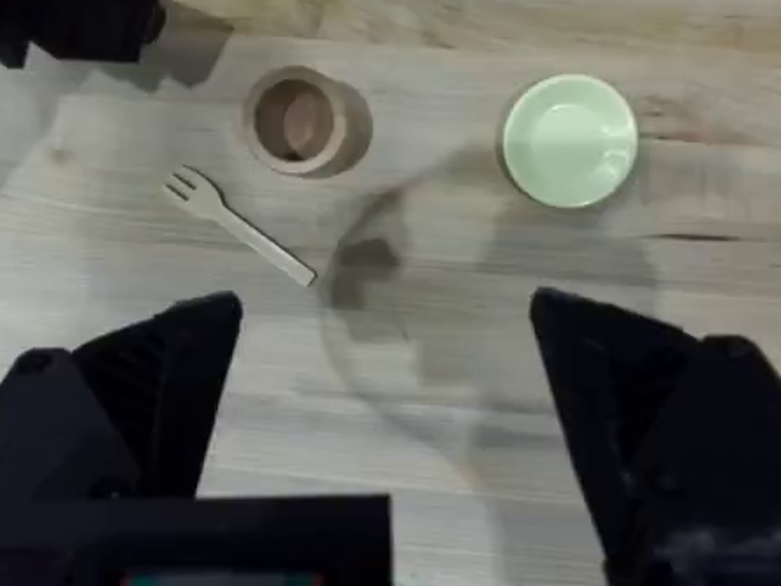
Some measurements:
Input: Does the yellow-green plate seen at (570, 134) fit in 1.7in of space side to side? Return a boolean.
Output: False
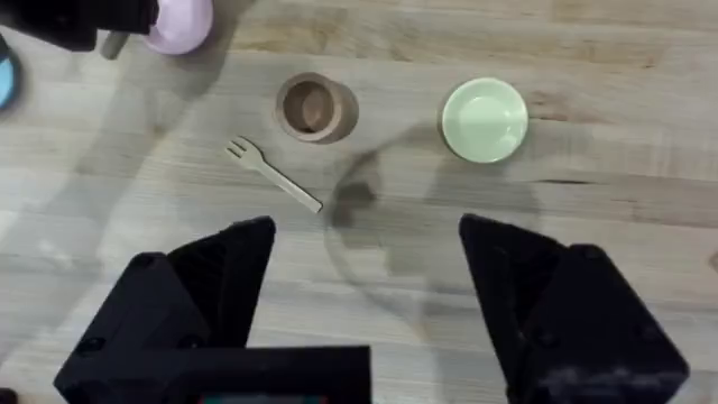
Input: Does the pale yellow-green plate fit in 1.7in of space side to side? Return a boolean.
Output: False
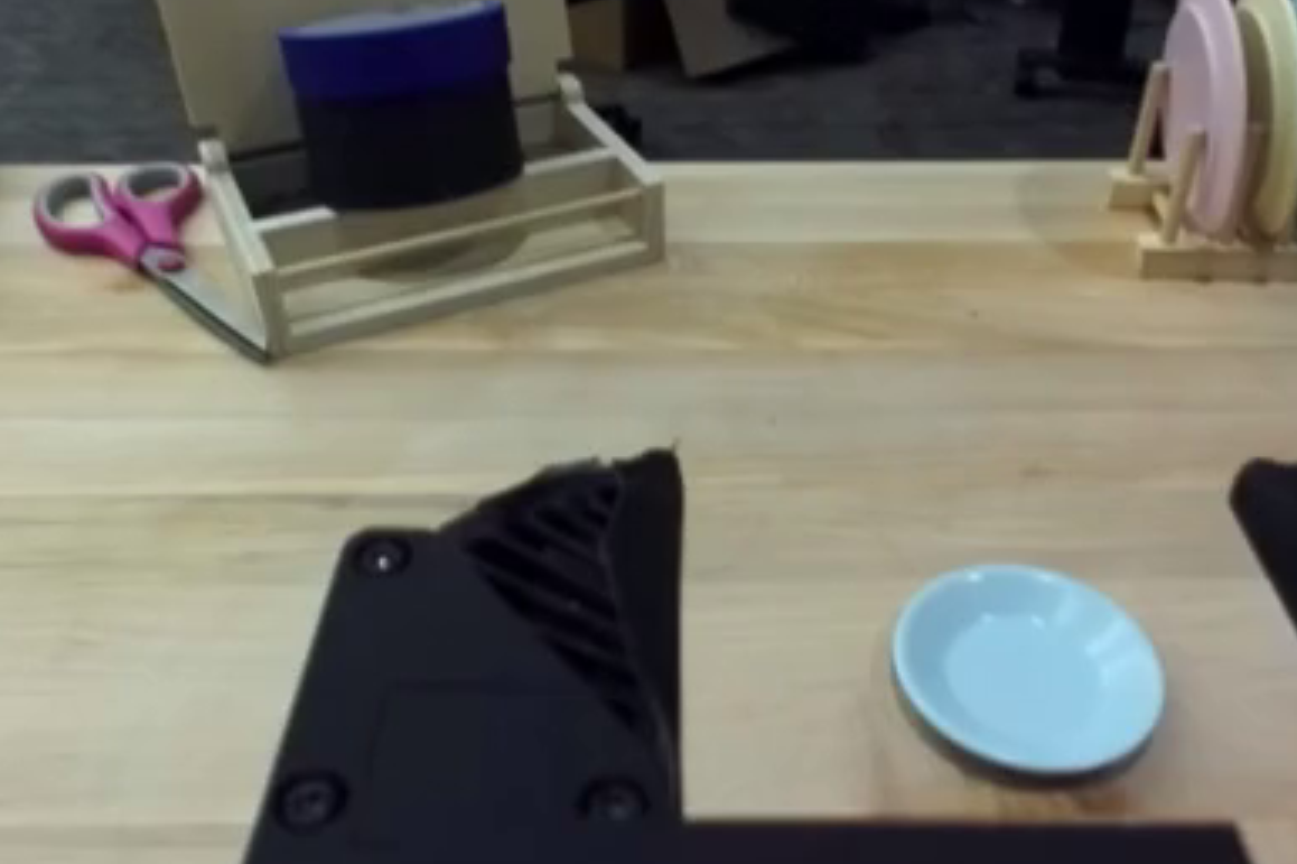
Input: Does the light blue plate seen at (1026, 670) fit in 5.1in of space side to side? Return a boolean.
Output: True
